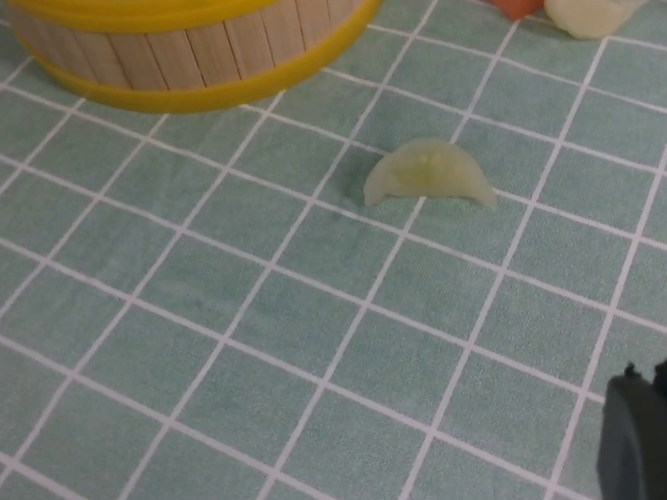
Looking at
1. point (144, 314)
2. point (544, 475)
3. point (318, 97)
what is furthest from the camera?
point (318, 97)

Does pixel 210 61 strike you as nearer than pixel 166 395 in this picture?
No

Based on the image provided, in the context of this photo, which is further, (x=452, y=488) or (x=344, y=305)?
(x=344, y=305)

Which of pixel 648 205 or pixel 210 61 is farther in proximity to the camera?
pixel 210 61

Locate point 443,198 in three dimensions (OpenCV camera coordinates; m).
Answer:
(0.053, -0.025, 0.331)

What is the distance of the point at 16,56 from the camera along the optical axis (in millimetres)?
414

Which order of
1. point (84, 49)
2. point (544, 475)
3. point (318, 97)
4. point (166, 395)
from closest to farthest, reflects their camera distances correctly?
point (544, 475) < point (166, 395) < point (84, 49) < point (318, 97)

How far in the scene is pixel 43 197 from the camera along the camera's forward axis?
357 mm

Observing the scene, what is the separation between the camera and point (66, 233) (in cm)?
34.4

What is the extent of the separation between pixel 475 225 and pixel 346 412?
0.11 metres

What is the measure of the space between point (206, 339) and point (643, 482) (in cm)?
24.3

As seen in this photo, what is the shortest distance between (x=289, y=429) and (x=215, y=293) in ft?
0.24

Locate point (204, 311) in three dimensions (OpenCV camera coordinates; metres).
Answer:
(-0.057, 0.027, 0.313)

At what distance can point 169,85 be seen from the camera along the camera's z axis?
362 mm

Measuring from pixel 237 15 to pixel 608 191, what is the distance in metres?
0.19

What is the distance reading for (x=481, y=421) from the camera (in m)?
0.27

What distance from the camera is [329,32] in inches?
14.70

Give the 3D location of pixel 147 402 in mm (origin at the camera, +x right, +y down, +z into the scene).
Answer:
(-76, 63, 293)

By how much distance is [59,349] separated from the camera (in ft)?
1.02

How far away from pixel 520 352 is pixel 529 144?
0.371 feet

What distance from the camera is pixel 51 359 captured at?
0.31 meters

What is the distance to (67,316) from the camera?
1.048ft

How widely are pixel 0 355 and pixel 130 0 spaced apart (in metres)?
0.17
